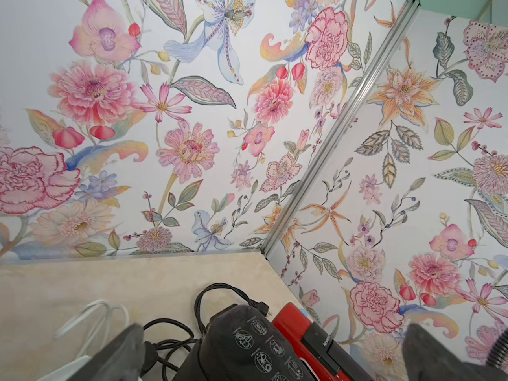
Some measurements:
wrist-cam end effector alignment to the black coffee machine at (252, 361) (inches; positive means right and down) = (-1, +8)
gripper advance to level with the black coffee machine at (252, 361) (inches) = 5
